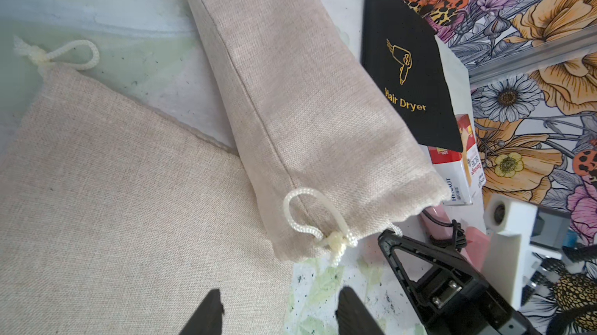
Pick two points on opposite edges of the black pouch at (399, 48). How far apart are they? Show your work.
True size ≈ 24.8 cm
Opposite edges: (365, 1), (459, 133)
Apparent size = sqrt((459 - 365)^2 + (133 - 1)^2) = 162 px
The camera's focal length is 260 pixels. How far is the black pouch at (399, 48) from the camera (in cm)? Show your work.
Depth = focal length * true size / apparent size = 260 * 24.8 / 162 = 39.8 cm
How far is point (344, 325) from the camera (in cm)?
8.8
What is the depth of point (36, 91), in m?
0.146
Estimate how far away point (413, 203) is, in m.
0.127
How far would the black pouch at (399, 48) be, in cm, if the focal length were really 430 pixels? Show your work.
Depth = focal length * true size / apparent size = 430 * 24.8 / 162 = 65.8 cm
